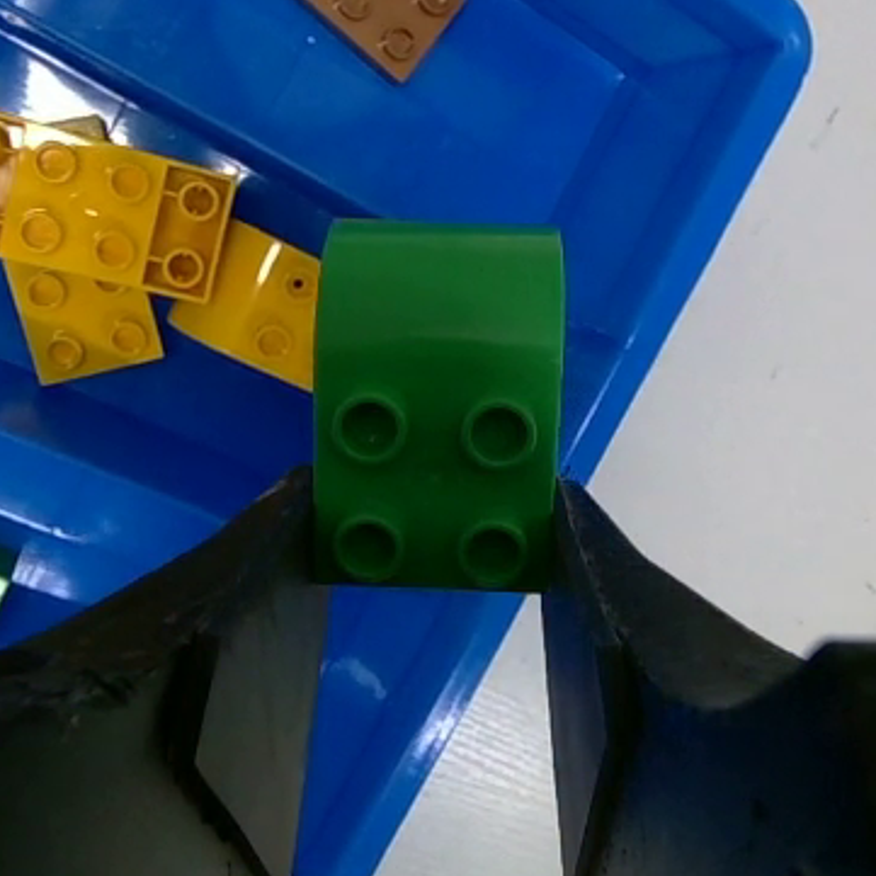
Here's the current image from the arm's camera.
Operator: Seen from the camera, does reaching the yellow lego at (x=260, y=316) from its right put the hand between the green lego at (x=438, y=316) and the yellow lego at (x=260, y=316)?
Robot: Yes
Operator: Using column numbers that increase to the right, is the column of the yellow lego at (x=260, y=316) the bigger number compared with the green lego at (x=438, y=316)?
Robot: No
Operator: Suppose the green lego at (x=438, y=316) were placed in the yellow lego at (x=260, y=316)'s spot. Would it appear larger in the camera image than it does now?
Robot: No
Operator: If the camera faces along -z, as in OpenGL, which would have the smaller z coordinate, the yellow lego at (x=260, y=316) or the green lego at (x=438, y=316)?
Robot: The yellow lego
